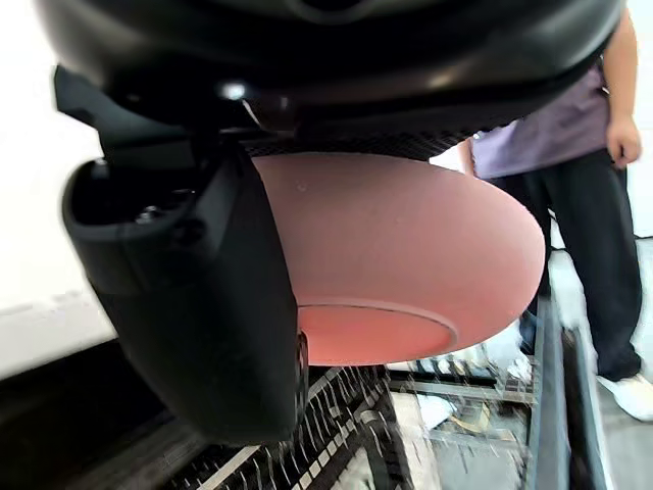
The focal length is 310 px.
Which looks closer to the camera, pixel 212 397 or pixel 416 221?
pixel 212 397

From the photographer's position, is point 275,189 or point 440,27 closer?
point 440,27

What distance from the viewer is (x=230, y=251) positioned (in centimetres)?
5.1

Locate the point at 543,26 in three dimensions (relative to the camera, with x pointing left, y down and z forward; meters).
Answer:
(-0.028, -0.029, 0.040)

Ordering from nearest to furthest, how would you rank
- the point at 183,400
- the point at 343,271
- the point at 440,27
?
the point at 440,27 < the point at 183,400 < the point at 343,271

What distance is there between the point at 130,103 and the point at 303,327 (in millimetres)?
85

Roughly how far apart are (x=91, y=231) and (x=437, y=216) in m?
0.075

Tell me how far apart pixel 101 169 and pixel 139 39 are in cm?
2.2

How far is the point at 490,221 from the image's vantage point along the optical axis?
90mm

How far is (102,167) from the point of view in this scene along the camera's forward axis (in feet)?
0.170

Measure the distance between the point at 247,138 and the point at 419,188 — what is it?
0.153 feet

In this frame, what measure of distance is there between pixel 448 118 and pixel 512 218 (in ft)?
0.179

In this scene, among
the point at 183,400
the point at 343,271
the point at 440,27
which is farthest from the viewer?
the point at 343,271

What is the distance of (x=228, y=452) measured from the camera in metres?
0.389

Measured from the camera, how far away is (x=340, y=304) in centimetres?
8.8

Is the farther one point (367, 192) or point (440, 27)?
point (367, 192)

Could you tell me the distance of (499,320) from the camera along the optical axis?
108 mm

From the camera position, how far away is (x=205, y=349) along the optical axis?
55 millimetres

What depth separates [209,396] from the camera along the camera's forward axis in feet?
0.207

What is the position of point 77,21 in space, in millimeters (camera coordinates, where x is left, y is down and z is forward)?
(34, -30, 41)

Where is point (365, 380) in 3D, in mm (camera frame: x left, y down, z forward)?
(-71, 280, 649)

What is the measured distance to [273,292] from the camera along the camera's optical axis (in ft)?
0.215

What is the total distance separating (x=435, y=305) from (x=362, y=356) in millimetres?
69
